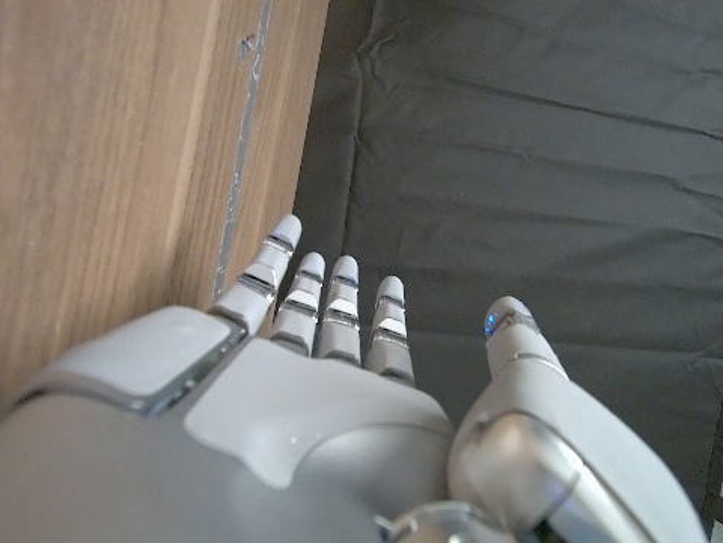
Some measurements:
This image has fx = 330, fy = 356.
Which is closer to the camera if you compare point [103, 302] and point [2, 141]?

point [2, 141]

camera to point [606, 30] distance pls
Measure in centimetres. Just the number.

56.3

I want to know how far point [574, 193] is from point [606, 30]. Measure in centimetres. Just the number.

25.5

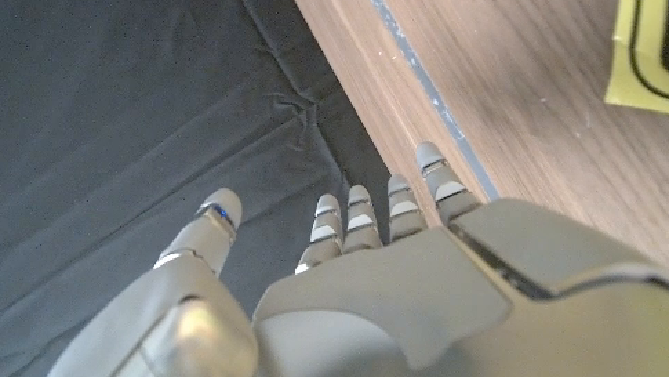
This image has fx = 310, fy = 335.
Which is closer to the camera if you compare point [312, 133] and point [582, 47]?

point [582, 47]

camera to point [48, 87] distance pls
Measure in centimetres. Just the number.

53.5

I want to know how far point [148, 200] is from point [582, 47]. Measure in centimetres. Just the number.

56.8

